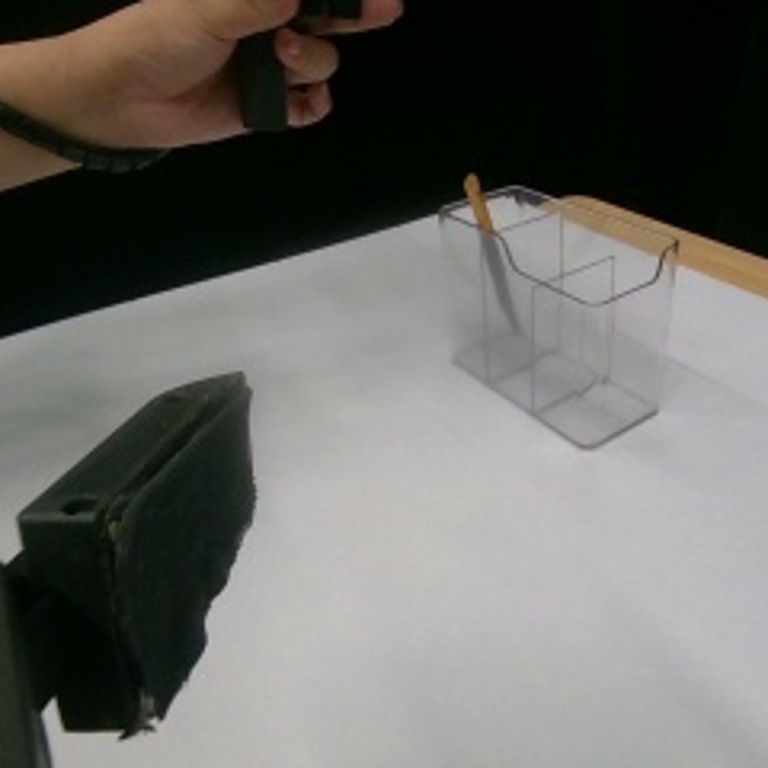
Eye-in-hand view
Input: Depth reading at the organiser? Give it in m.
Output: 0.399 metres
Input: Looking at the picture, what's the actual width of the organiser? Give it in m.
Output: 0.116 metres
